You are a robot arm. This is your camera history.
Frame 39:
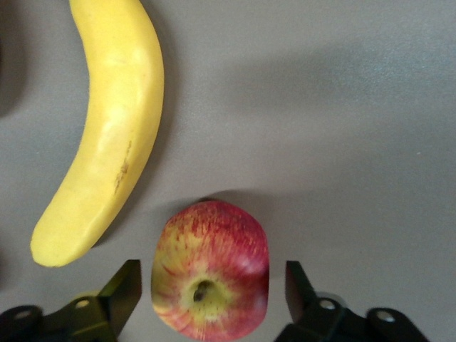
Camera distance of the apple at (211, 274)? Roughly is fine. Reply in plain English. Estimated at 131mm.
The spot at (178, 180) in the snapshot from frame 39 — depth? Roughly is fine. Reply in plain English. Looks like 188mm.
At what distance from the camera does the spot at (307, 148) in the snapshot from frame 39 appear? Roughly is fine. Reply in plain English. Its depth is about 176mm.
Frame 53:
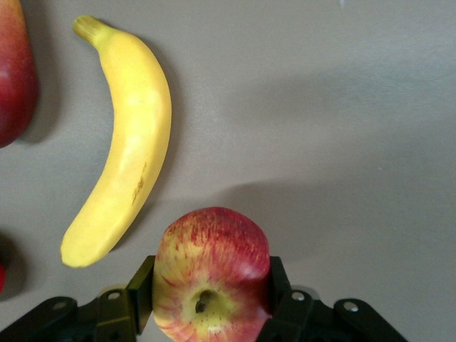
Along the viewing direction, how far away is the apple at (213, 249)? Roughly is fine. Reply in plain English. Estimated at 133mm.
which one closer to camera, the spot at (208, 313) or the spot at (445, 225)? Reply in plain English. the spot at (208, 313)
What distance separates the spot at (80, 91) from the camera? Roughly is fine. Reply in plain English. Depth: 216mm.
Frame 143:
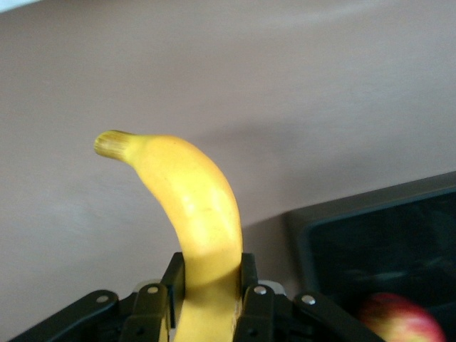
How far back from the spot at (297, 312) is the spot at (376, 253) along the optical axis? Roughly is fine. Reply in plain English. It's 229mm farther away.
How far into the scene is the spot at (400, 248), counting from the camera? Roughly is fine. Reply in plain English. Approximately 338mm.
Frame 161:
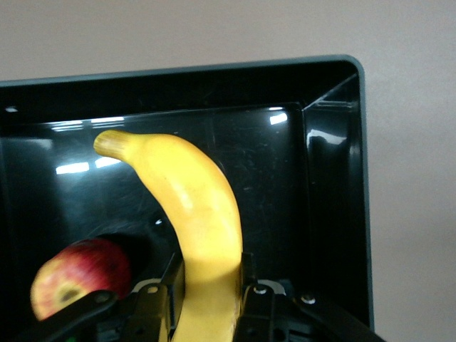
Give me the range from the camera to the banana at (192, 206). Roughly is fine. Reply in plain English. That's 139mm.
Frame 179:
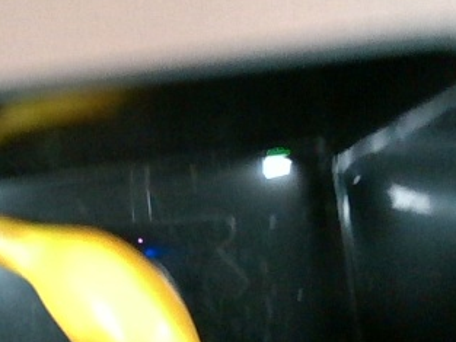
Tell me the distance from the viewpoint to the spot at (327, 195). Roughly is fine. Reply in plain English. It's roughly 216mm from the lens.
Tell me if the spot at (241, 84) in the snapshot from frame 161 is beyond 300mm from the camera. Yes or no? no
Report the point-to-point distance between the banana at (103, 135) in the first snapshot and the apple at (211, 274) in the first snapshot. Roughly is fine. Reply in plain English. Estimated: 90mm.
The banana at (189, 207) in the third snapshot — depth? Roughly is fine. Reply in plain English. About 139mm from the camera.
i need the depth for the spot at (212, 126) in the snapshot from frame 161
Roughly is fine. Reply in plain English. Somewhere near 266mm.
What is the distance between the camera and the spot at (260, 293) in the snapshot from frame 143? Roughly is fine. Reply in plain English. I'd say 116mm.
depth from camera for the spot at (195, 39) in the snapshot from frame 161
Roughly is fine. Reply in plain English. Somewhere near 260mm.
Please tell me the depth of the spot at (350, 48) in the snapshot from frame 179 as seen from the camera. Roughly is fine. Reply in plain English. 134mm.
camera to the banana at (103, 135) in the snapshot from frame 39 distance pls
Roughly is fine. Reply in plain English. I'd say 145mm.
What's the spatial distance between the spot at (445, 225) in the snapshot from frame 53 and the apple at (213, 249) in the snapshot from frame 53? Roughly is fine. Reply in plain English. About 198mm apart.
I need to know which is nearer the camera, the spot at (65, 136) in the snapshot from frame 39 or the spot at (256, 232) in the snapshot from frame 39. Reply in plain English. Closer: the spot at (256, 232) in the snapshot from frame 39
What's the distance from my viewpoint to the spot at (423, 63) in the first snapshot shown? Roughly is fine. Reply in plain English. That's 159mm.
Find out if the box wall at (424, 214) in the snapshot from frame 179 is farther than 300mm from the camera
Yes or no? no
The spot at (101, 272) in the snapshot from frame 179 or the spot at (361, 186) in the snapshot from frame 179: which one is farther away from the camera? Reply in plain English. It would be the spot at (361, 186) in the snapshot from frame 179.
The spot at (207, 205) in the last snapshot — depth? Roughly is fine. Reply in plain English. Looks like 211mm.
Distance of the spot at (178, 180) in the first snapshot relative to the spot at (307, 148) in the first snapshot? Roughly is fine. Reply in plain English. It's about 88mm.
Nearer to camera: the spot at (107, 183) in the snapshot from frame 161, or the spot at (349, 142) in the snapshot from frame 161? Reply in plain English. The spot at (349, 142) in the snapshot from frame 161 is closer to the camera.
